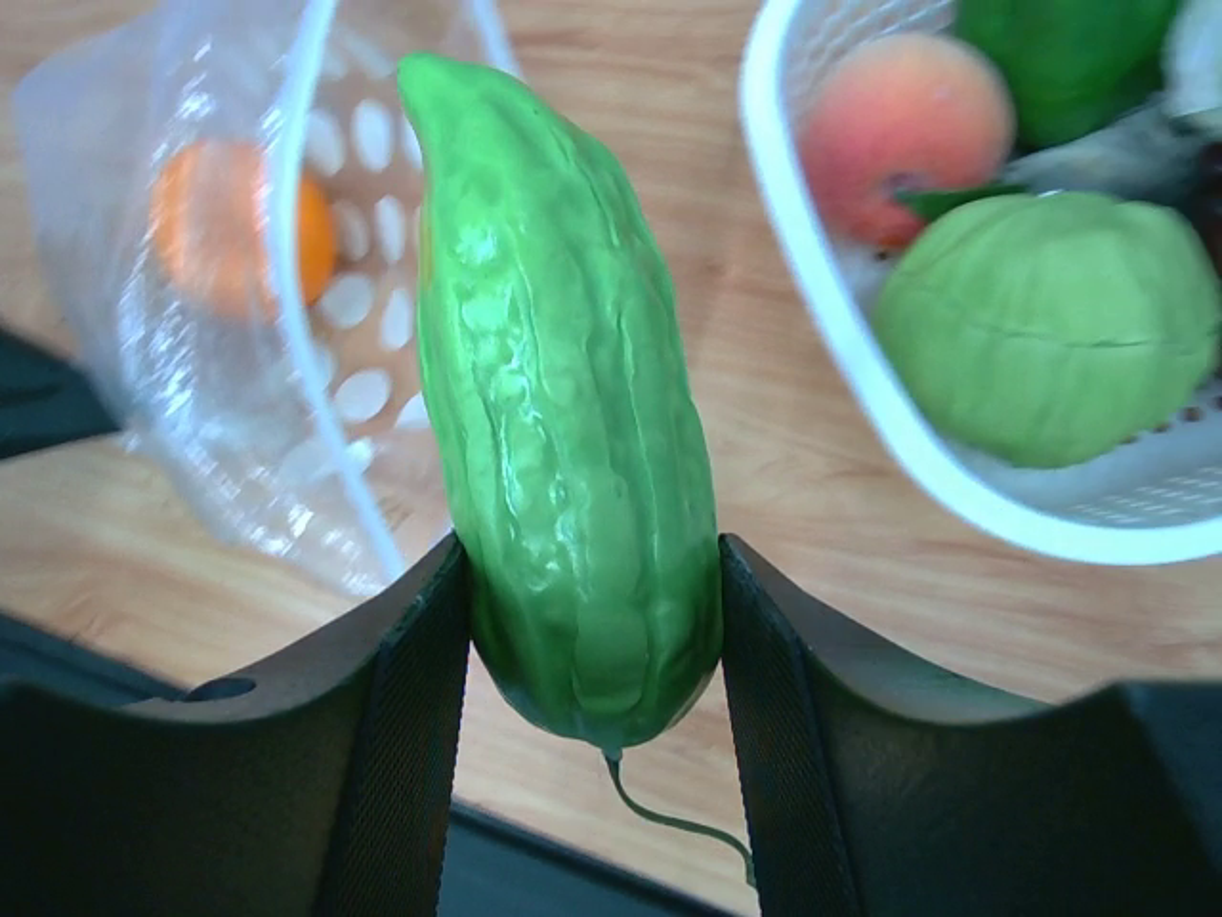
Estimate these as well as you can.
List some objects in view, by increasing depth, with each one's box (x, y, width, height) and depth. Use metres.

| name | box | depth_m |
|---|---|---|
| green cabbage | [871, 193, 351, 275] | 0.208 |
| white plastic basket | [739, 0, 483, 565] | 0.238 |
| green bell pepper | [953, 0, 229, 149] | 0.251 |
| pink peach | [800, 32, 216, 216] | 0.253 |

